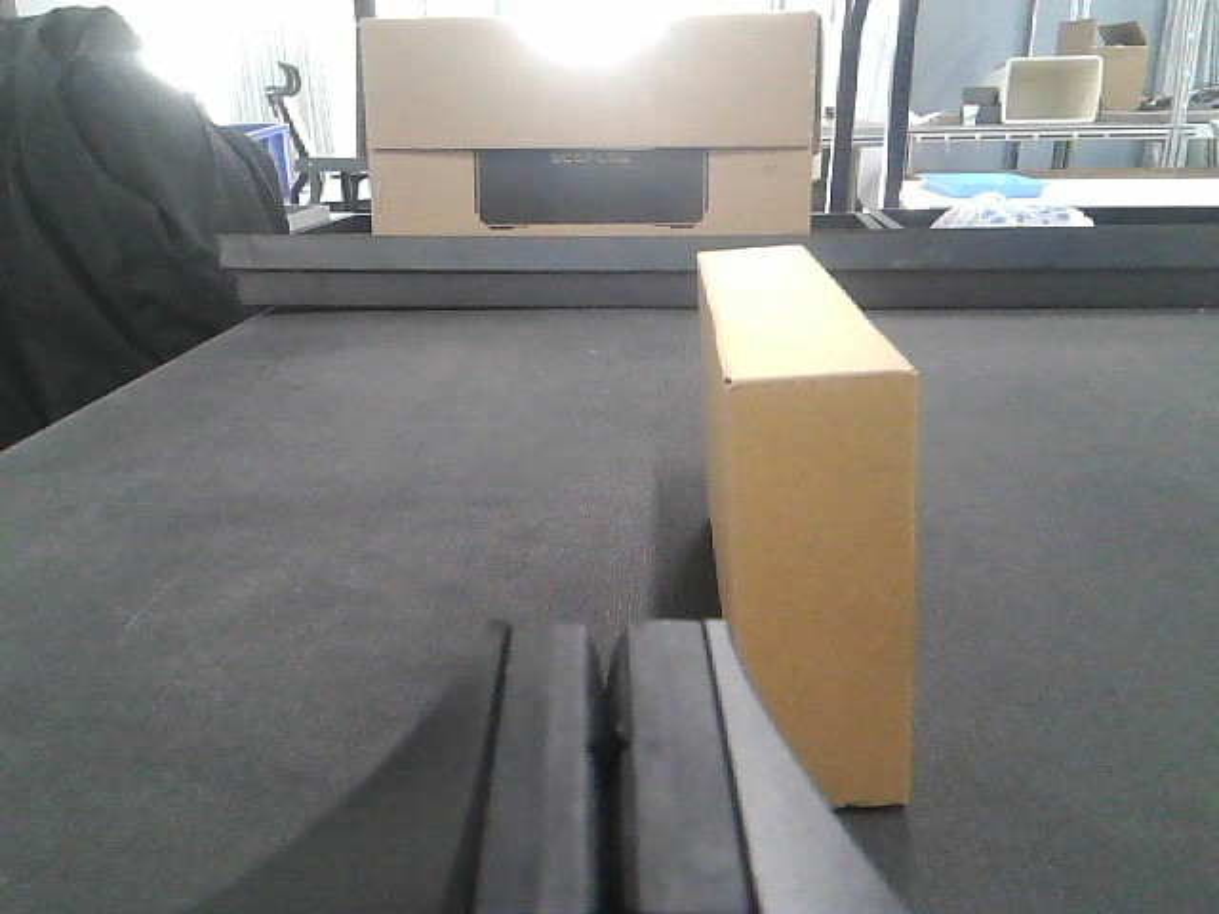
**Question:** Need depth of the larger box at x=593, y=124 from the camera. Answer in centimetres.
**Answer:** 98.5 cm

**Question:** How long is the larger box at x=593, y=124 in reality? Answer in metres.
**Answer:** 0.466 m

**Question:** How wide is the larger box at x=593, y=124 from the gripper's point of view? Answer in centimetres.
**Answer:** 18.0 cm

